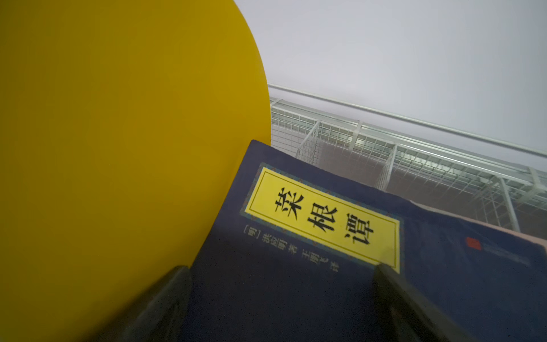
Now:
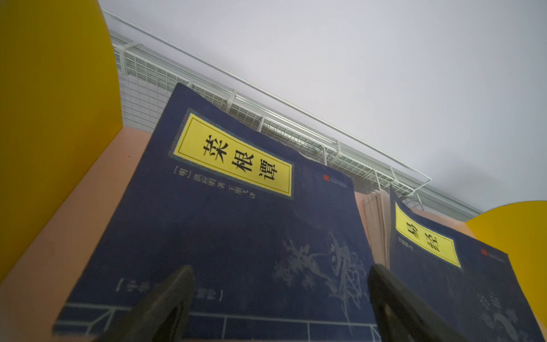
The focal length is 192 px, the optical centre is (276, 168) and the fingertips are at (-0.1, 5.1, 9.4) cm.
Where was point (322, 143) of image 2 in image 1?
[496, 172]
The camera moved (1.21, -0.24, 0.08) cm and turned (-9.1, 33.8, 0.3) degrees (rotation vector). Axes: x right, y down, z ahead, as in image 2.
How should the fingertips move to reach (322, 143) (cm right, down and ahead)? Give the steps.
Same point in image 1: (496, 172)
Lens distortion: small
With the camera's turn undone = (496, 172) rotated by (9.1, -33.8, -0.3) degrees = (328, 144)
Parallax in x = 328 − 322 = 6 px, too small to triangulate
Estimated depth ≈ 32.3 cm
Right of the camera ≈ 7.6 cm
Down from the camera ≈ -3.8 cm
Offset = (right, down, depth) − fingertips = (7.6, -3.8, 32.3) − (-0.1, 5.1, 9.4) = (7.7, -8.9, 22.9) cm
Would closing now pinch that exact spot? no
